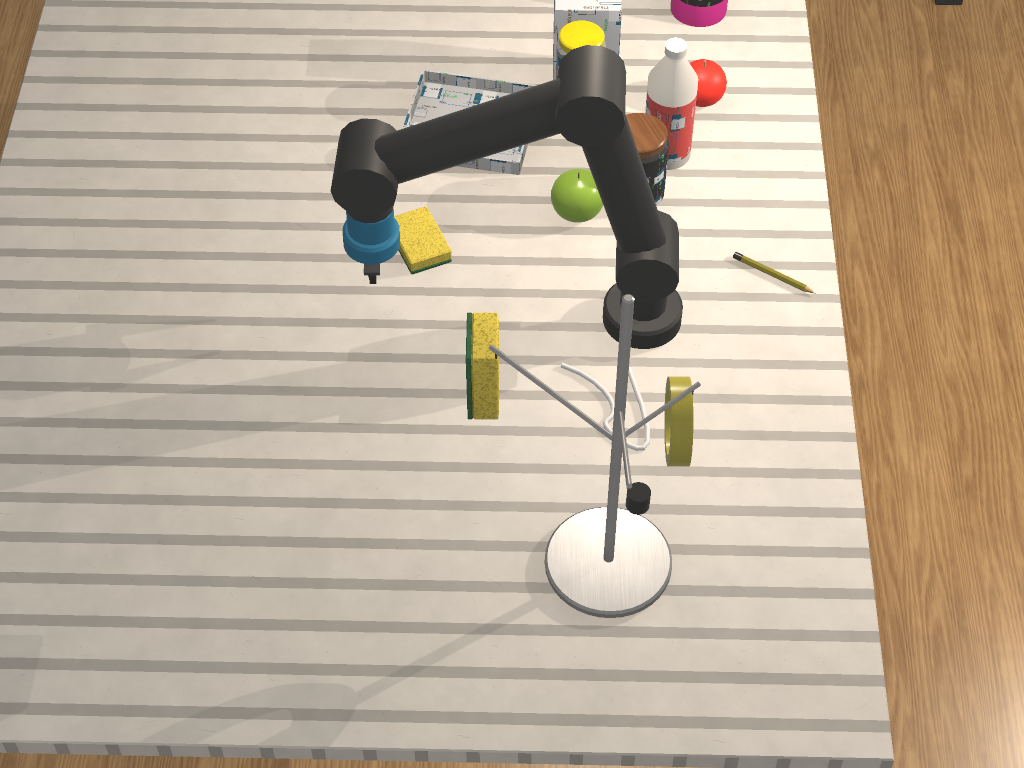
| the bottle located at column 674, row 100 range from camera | 250 centimetres |
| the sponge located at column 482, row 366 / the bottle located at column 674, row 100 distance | 67 centimetres |
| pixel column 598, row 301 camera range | 245 centimetres |
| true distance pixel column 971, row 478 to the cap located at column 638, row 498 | 143 centimetres |
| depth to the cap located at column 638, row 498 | 181 centimetres |
